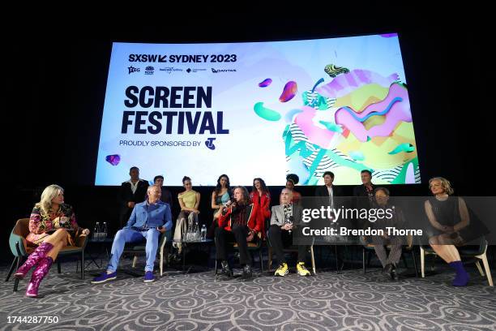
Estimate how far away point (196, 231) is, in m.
3.46
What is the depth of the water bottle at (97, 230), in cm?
370.5
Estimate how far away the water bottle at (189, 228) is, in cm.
362.1
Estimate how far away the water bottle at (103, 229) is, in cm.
374.7
